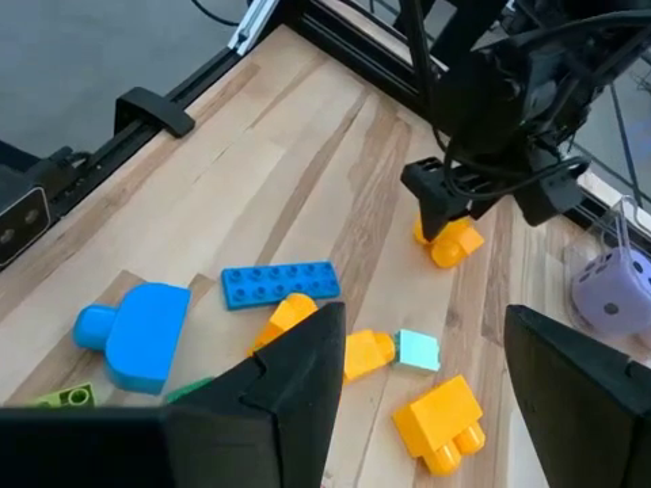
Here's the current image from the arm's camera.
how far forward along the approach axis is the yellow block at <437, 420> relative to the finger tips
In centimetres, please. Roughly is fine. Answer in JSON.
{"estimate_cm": 18}
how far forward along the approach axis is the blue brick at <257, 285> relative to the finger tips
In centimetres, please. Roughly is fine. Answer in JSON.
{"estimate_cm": 22}
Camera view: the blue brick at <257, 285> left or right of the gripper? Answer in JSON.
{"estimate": "left"}
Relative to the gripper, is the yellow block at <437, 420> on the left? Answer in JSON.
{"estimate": false}
